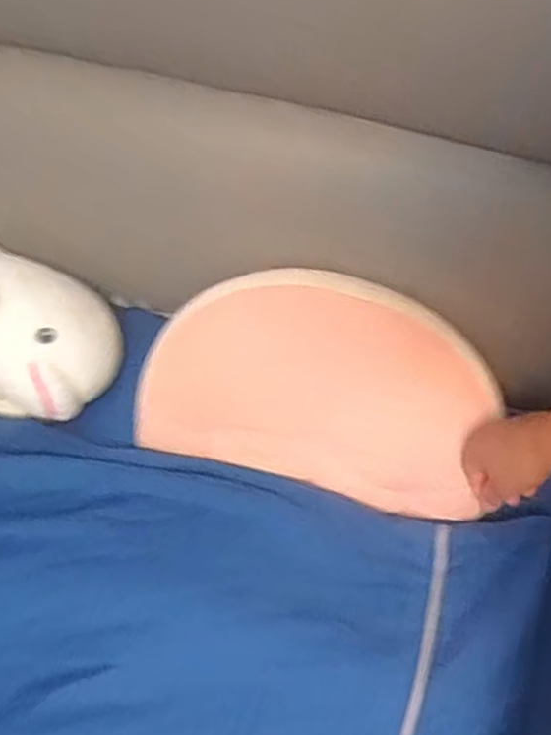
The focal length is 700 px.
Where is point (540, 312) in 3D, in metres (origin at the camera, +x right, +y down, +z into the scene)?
(0.290, -0.060, 0.773)

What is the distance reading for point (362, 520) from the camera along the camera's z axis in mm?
713

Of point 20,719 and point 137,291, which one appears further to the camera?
point 137,291

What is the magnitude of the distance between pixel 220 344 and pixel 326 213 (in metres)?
0.175

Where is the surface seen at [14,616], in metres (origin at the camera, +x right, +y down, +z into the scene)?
(-0.268, 0.256, 0.705)

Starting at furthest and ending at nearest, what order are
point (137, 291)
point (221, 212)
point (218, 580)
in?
point (137, 291), point (221, 212), point (218, 580)

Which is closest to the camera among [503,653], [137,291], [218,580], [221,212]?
[503,653]

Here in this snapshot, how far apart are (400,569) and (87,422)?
1.240 feet

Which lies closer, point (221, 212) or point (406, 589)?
point (406, 589)

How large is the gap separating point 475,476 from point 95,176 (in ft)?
1.582

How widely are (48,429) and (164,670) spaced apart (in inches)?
11.56

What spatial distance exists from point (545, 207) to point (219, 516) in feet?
1.433

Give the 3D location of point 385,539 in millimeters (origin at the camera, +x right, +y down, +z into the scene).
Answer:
(111, 174, 699)

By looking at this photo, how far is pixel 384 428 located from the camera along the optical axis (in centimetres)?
72.1

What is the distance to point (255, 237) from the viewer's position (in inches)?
30.40

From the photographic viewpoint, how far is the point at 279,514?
2.358 feet

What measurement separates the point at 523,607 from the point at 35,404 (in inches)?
21.14

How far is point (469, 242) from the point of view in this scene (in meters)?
0.727

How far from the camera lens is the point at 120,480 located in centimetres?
74.3

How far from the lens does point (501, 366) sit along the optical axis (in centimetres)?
83.9

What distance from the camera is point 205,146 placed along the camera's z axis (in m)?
0.690

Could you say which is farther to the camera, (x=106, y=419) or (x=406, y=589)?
(x=106, y=419)

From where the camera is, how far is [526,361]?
0.823 m
